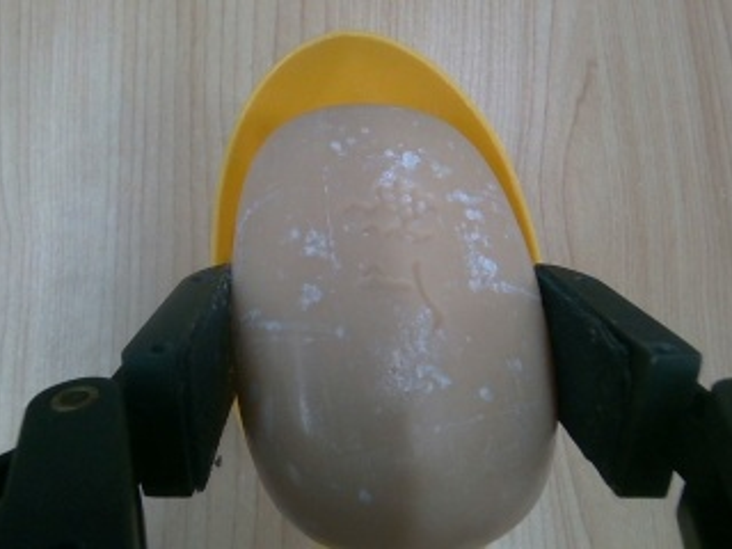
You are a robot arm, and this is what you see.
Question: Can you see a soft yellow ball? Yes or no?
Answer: no

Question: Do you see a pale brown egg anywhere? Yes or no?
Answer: yes

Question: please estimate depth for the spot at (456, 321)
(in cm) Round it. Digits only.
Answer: 8

